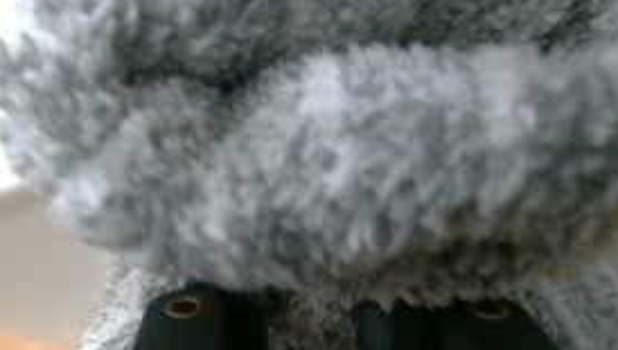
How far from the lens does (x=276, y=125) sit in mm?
62

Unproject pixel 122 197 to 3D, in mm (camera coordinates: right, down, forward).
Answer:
(-24, 3, 60)

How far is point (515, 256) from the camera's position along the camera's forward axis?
0.222 feet

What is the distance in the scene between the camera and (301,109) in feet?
0.204

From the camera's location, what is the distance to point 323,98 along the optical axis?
0.062 m

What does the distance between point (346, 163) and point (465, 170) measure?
1.4 cm

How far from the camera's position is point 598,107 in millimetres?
59

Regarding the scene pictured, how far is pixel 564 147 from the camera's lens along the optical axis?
0.059 metres

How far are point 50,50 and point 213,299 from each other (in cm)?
4.1

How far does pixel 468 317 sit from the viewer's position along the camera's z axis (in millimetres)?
71

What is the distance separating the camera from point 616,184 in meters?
0.060

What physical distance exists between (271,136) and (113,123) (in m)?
0.020

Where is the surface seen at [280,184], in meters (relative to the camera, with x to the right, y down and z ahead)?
(-0.004, 0.001, 0.060)

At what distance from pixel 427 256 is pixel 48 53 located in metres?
0.056

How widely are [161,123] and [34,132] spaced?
0.056 ft

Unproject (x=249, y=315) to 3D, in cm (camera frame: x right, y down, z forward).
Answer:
(-1.0, 2.2, 7.6)

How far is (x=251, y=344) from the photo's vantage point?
0.248ft
